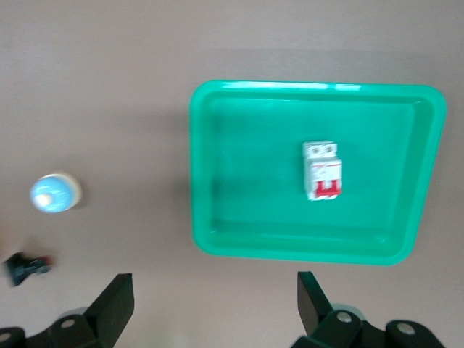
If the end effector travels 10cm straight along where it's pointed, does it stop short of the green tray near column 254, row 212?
Yes.
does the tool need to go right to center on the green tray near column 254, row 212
Yes.
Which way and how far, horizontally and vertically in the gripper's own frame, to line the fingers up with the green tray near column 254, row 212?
Right by 4.6cm, then down by 3.1cm.
